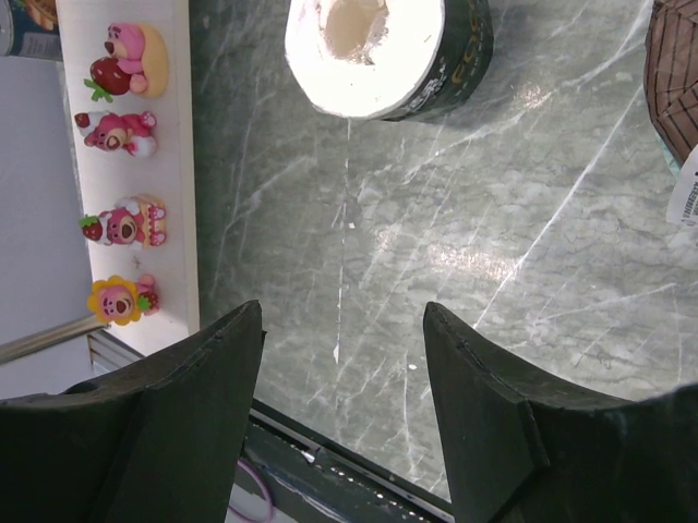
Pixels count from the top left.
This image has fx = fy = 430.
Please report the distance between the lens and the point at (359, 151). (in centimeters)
Roughly 37.3 cm.

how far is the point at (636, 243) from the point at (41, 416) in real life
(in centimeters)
Around 31.8 cm.

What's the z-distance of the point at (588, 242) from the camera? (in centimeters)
Depth: 29.3 cm.

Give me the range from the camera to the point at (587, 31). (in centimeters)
That's 26.3 cm.

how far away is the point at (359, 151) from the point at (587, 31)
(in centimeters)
Just about 18.5 cm.

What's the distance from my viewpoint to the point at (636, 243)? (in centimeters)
It's about 27.8 cm away.

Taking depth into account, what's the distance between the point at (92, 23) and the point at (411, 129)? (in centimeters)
roughly 34.9 cm

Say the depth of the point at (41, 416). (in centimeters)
It's about 4.6 cm away.

